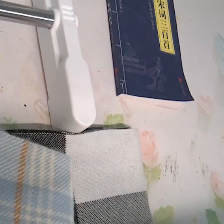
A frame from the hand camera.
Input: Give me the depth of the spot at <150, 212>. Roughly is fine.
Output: Around 0.35 m.
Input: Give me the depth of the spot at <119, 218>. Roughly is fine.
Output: Around 0.32 m.
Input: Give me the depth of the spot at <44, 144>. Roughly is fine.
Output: Around 0.27 m.
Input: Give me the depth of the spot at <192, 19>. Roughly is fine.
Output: Around 0.58 m.
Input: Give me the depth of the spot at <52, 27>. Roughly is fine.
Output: Around 0.31 m.
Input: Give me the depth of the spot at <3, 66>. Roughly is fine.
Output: Around 0.29 m.
